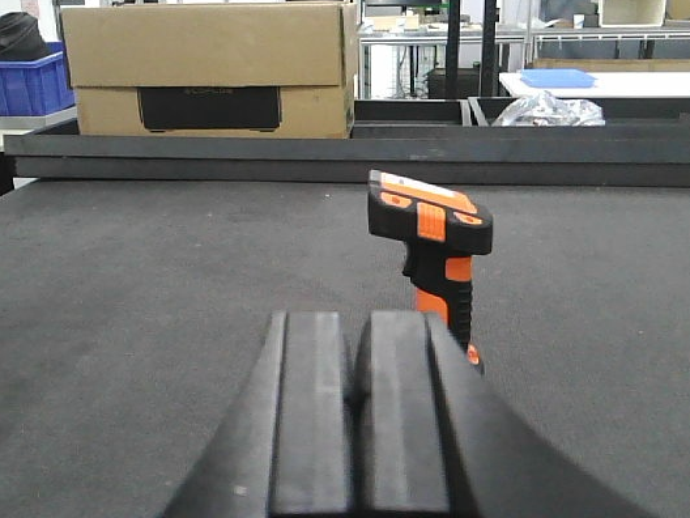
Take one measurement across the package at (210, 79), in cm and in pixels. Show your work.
Real size ≈ 22.7 cm
Edge pixels: (210, 4), (210, 135)
Size in pixels = 135 - 4 = 131 px
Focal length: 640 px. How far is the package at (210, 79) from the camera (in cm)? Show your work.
Depth = focal length × real size / size in pixels = 640 × 22.7 / 131 = 110.9 cm
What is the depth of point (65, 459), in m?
0.472
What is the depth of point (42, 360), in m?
0.600
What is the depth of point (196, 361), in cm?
59.3
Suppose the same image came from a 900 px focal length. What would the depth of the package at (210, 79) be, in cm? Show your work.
Depth = focal length × real size / size in pixels = 900 × 22.7 / 131 = 156.0 cm
